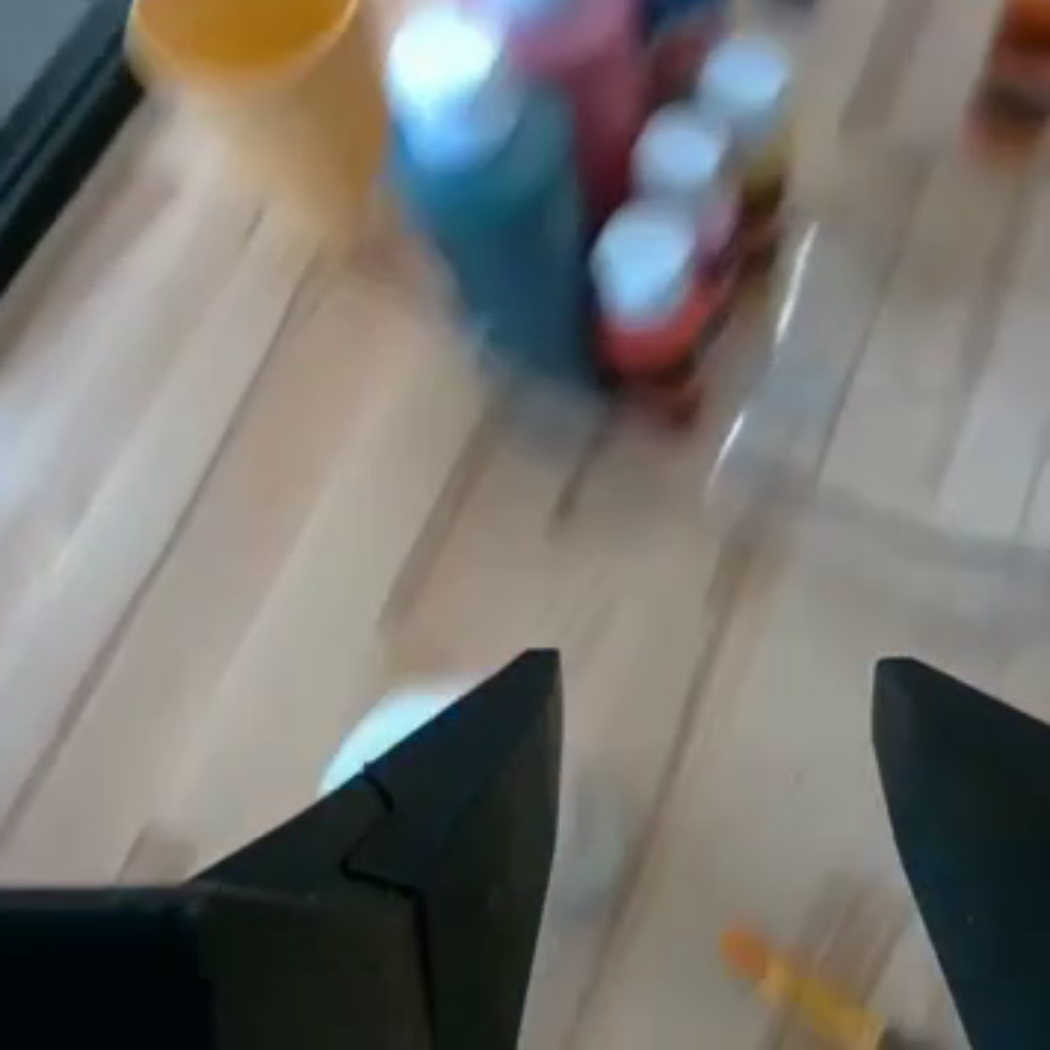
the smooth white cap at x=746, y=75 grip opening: 3 cm
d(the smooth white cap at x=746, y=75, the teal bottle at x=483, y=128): 10 cm
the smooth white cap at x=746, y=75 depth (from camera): 29 cm
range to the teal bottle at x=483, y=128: 23 cm
